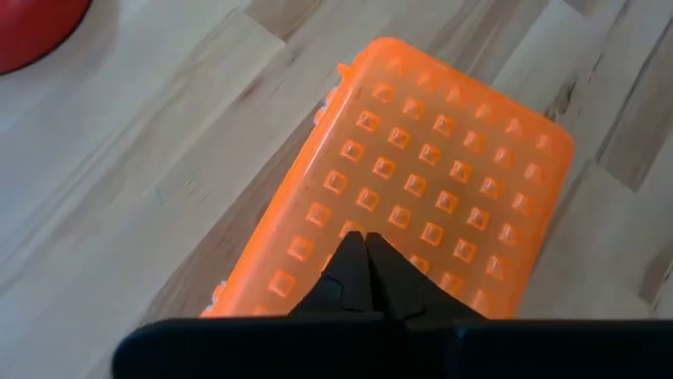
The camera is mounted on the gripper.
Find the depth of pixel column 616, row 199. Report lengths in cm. Approx. 24.1 cm
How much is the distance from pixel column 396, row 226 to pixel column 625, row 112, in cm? Approx. 22.3 cm
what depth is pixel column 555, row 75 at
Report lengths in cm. Approx. 25.4 cm
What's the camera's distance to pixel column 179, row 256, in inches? Approx. 7.9 in
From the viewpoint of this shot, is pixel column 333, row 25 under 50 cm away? Yes
